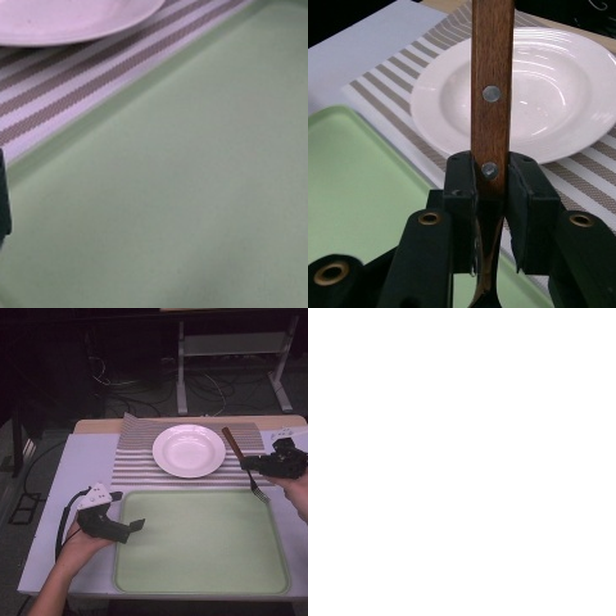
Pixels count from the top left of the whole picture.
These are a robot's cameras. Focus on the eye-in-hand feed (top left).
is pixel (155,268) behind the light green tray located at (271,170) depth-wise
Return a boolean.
false

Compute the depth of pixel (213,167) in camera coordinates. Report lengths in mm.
Approximately 216 millimetres.

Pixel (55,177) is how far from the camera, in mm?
Depth: 202 millimetres.

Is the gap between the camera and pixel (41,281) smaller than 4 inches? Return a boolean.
false

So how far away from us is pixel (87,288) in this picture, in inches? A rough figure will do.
It's about 6 inches away.

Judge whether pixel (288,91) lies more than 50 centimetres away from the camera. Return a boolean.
false

